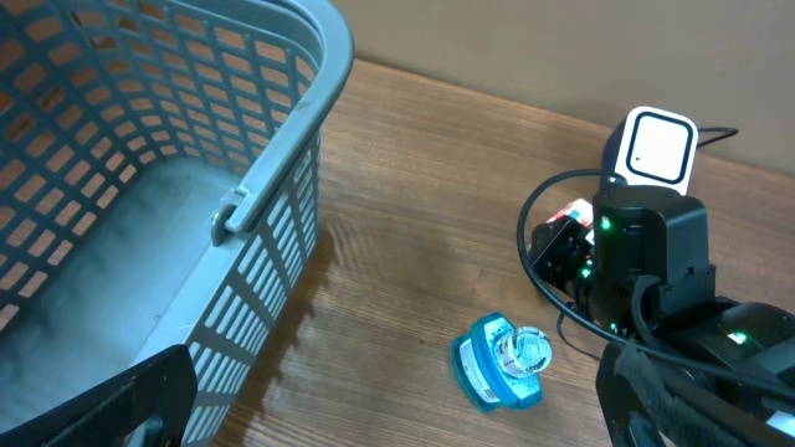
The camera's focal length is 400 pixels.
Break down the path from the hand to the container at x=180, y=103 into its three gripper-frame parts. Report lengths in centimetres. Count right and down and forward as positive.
-21.8, -0.4, +34.2
